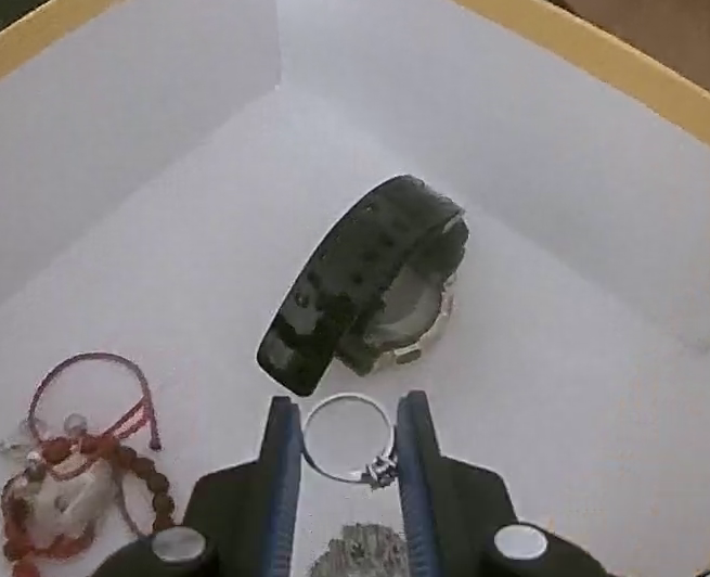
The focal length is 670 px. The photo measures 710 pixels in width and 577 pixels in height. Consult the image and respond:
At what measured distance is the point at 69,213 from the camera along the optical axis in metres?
0.250

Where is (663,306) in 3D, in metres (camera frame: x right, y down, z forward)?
(0.121, 0.008, 0.242)

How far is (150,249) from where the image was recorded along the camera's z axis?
26.2 centimetres

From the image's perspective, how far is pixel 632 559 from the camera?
20.2cm

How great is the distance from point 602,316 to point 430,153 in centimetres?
9.7

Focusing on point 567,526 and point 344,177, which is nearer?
point 567,526

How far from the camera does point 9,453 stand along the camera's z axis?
0.216 meters

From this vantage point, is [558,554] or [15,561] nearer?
[558,554]

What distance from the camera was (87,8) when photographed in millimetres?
198

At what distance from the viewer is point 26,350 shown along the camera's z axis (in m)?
0.236

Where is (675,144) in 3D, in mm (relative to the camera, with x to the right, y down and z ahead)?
(101, -44, 190)

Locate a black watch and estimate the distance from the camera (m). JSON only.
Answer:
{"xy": [370, 283], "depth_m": 0.194}

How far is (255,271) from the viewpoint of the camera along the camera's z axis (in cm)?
26.1

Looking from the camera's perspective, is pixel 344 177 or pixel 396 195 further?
pixel 344 177

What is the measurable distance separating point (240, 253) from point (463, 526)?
19.4cm

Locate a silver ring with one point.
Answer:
[348,440]

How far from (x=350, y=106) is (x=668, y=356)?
171 millimetres

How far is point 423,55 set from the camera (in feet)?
0.776

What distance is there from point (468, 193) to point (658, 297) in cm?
9.0

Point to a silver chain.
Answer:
[370,576]
